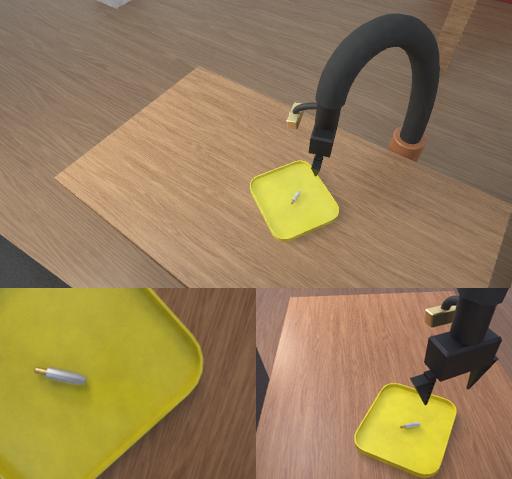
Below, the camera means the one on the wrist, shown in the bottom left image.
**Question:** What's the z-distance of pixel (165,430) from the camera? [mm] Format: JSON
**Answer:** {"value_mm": 250}

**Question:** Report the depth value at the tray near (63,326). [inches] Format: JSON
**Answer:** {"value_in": 9.2}

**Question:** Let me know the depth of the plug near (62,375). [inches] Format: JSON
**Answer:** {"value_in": 8.9}

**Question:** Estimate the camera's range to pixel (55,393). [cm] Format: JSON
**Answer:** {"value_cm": 23.8}

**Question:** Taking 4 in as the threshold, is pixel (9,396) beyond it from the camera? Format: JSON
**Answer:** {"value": true}

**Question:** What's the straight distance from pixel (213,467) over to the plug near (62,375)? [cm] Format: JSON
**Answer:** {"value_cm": 15.8}

